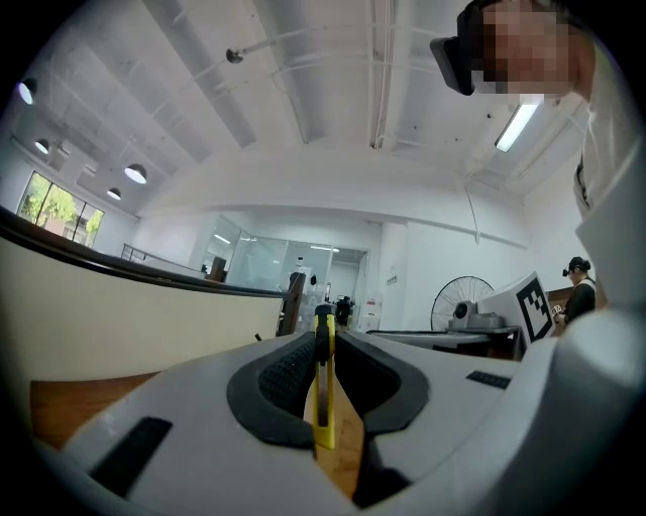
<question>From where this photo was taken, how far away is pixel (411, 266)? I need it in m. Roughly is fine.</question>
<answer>Close to 1.58m.</answer>
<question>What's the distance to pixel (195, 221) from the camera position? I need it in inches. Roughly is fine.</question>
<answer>Depth: 101in.</answer>
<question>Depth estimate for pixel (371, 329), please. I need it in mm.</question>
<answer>Maybe 2393mm.</answer>
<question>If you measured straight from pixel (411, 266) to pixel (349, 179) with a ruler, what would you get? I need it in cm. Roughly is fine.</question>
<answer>Just about 140cm.</answer>
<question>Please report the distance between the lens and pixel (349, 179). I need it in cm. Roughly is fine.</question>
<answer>Its depth is about 197cm.</answer>
